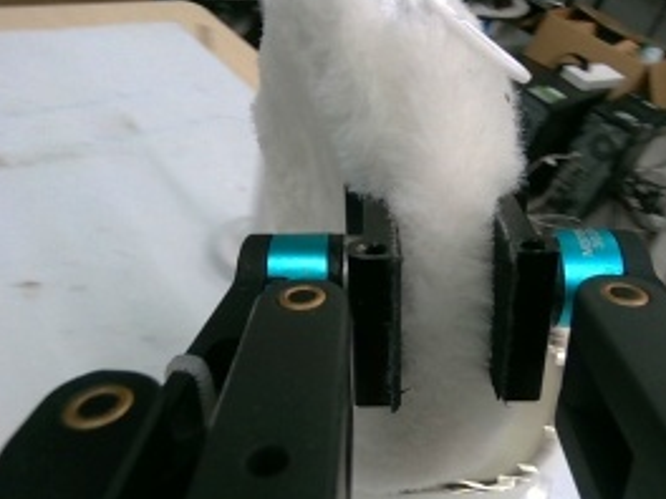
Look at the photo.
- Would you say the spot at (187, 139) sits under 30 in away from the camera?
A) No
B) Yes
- B) Yes
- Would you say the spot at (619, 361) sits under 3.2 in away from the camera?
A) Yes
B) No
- A) Yes
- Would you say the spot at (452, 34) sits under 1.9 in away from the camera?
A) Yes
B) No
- B) No
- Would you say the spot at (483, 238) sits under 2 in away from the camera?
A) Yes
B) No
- B) No
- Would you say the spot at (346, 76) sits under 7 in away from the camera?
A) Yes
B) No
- A) Yes
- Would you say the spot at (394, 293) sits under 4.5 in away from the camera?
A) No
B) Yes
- B) Yes
